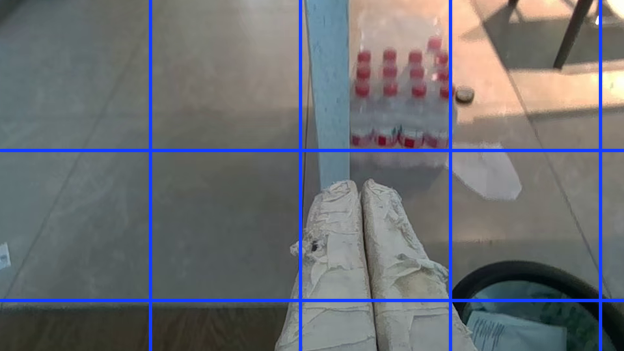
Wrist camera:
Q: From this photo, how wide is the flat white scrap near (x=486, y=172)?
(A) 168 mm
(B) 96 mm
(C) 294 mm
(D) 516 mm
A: A
